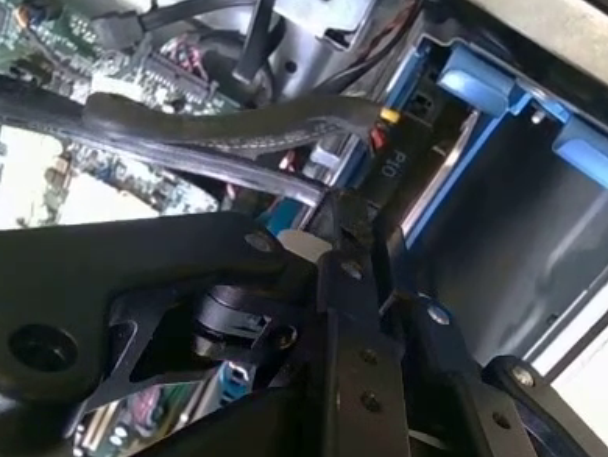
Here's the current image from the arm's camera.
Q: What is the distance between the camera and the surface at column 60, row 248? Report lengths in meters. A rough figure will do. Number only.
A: 0.09
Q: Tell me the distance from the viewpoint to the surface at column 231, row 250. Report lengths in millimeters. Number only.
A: 105
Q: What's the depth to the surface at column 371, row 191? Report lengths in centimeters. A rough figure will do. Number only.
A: 15
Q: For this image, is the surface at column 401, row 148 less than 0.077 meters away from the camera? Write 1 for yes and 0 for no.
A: 0
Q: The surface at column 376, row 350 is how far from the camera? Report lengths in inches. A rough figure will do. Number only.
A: 4
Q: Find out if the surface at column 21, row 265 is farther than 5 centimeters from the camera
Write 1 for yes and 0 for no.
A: 1
